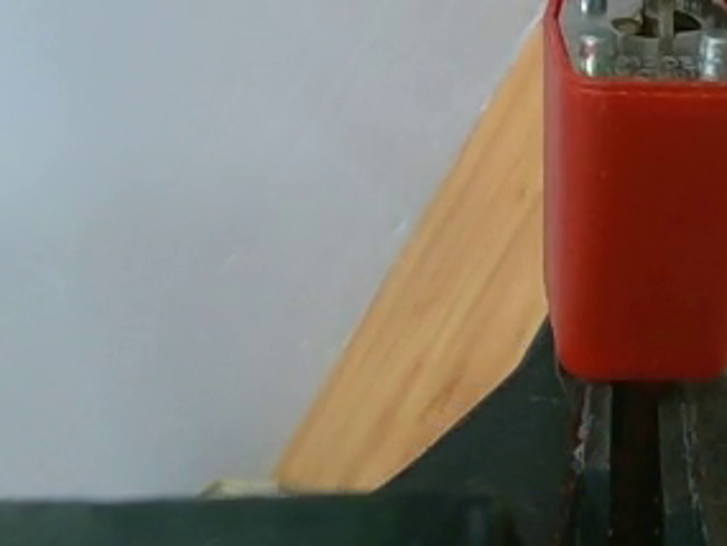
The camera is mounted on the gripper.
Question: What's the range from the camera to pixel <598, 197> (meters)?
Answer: Pixel <598, 197> sits about 0.091 m away.

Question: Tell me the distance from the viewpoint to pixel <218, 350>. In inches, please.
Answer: 25.9 in, roughly.

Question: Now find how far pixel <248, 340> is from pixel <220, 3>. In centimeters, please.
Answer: About 18.8 cm.

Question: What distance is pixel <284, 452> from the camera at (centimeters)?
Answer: 68.0 cm.

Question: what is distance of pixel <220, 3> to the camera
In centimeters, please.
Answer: Its depth is about 60.2 cm.

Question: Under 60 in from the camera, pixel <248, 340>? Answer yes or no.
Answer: Yes.

